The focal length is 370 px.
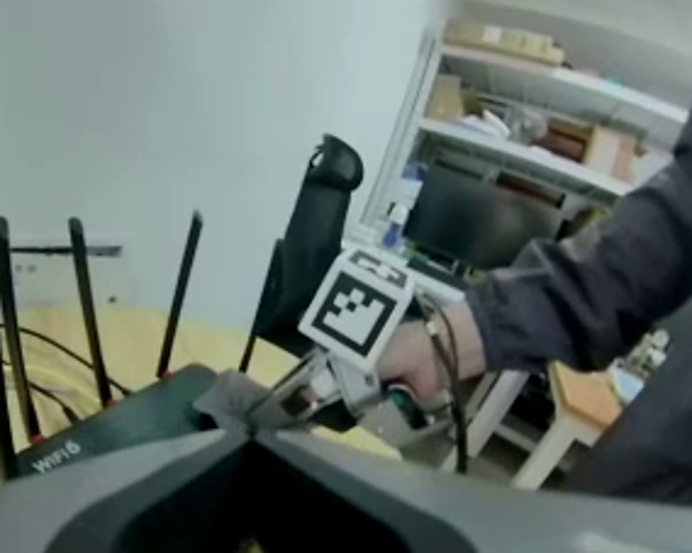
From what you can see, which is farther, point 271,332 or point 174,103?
point 271,332

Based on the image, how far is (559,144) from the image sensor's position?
2.127 metres

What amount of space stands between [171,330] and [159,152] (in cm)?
33.2

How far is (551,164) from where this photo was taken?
1.603 meters

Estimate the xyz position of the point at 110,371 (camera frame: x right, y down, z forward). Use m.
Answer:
(-0.280, 0.121, 0.379)

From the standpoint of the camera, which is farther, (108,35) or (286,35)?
(286,35)

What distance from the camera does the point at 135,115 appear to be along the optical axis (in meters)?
0.458

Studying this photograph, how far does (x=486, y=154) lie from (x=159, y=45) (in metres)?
1.882

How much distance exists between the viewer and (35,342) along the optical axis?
346 mm

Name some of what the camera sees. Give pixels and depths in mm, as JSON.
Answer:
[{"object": "router", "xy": [101, 432], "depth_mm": 249}]

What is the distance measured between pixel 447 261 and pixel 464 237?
0.122 meters

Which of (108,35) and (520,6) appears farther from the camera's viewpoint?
(520,6)

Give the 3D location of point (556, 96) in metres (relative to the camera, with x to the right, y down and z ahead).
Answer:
(1.123, -0.895, 1.764)

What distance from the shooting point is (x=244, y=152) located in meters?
0.696

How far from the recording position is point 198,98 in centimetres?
54.5

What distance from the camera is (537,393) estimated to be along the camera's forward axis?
2337 millimetres

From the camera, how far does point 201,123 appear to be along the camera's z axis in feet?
1.876

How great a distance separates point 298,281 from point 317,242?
0.537ft
